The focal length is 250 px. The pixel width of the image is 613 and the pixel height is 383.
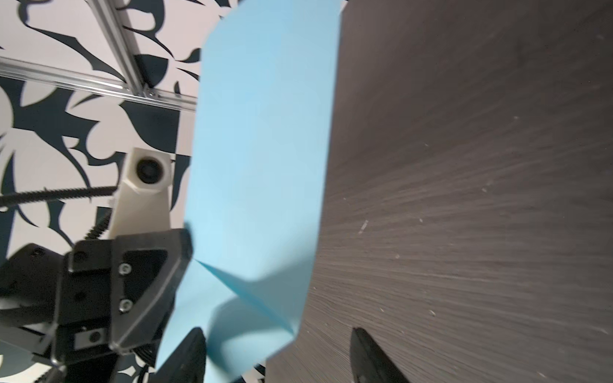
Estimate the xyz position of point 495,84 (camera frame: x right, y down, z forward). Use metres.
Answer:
(0.128, -0.069, 0.188)

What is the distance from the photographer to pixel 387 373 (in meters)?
0.068

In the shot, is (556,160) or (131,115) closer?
(556,160)

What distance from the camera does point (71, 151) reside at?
1.952 feet

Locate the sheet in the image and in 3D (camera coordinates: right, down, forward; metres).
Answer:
[264, 147], at (-0.014, -0.013, 0.080)

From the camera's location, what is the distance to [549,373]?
0.145 meters

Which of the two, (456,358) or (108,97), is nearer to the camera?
(456,358)

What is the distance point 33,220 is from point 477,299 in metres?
0.873

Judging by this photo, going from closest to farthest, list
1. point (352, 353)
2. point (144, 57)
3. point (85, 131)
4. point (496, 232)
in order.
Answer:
point (352, 353)
point (496, 232)
point (144, 57)
point (85, 131)

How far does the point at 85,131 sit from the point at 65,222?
236 mm

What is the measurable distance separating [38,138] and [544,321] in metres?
0.952

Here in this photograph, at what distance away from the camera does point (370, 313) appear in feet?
0.912

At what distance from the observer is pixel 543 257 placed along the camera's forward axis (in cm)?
15.4

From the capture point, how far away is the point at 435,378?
201 millimetres

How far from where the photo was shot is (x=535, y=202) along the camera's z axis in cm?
16.0

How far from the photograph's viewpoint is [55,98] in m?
0.600

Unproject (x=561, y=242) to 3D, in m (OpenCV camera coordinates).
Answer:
(0.134, 0.025, 0.148)

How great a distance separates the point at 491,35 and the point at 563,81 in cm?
6.1
